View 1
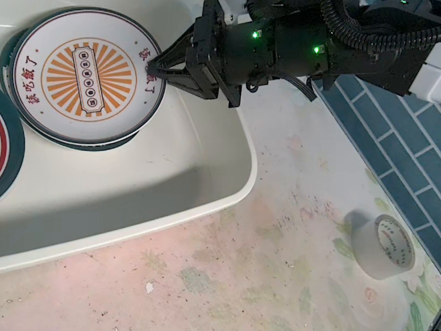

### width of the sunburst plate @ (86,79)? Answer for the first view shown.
about 19.3 cm

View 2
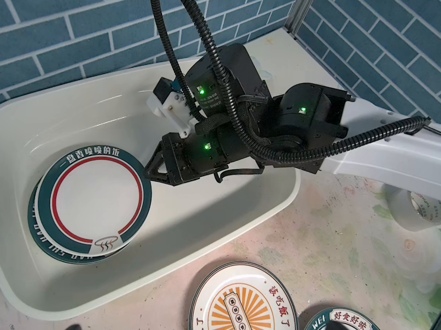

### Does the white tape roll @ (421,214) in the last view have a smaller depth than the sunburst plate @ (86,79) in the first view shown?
no

